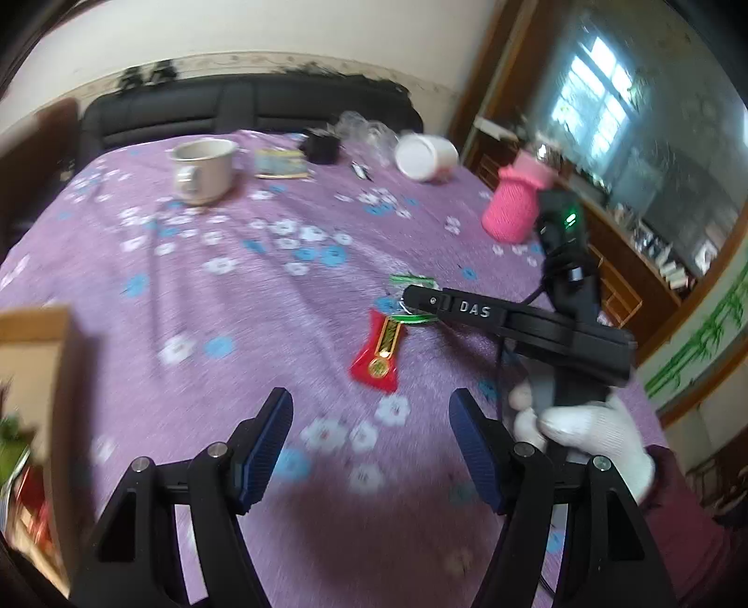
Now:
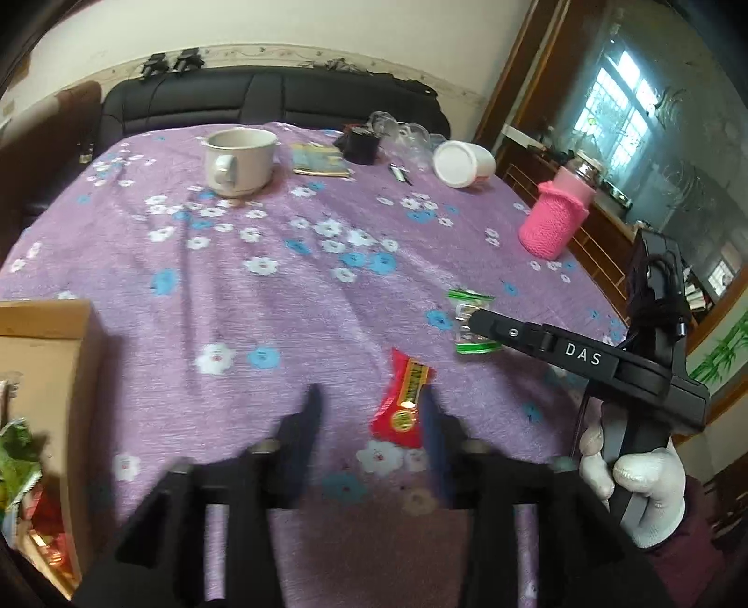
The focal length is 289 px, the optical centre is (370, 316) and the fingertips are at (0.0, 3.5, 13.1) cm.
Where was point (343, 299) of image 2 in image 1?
[293, 290]
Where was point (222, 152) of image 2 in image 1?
[186, 163]
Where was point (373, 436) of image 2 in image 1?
[317, 415]
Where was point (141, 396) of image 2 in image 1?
[114, 386]
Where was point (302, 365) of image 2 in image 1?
[254, 352]
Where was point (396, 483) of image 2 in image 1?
[340, 460]
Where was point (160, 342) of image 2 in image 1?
[130, 338]
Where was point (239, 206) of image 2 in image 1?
[203, 212]
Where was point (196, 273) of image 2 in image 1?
[162, 276]
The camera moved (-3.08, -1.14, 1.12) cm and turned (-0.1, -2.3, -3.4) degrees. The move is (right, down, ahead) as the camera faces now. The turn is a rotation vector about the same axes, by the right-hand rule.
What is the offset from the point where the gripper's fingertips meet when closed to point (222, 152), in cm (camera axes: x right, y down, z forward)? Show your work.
In image 1: (186, 163)
Lens distortion: too large to triangulate
Depth by eye ≈ 22.0 cm
Right of the camera ≈ -14.4 cm
Down from the camera ≈ -16.0 cm
From the fingertips = (right, down, depth) - fingertips = (-14.4, -16.0, 22.0) - (0.0, 3.5, 13.1) = (-14.4, -19.5, 8.9) cm
Between the fingers? no
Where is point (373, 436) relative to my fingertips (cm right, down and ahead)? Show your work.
In image 1: (317, 415)
Lens distortion: small
Without the rotation = (317, 415) rotated by (0.1, 2.3, 3.4) degrees = (323, 411)
Parallax in x = 323 - 373 = -50 px
Pixels from centre = 323 - 370 = -47 px
Depth = (focal length × move right - pixels from centre × move ahead) / parallax = (289 × (-3.08) - (-47) × 1.12) / (-50) = (-890.12 - (-52.64)) / (-50) = -837.48 / (-50) = 16.7 cm
Right of the camera ≈ 0.1 cm
Down from the camera ≈ 7.4 cm
From the fingertips = (right, down, depth) - fingertips = (0.1, 7.4, 16.7) - (0.0, 3.5, 13.1) = (0.1, 3.9, 3.6) cm
Between the fingers? no
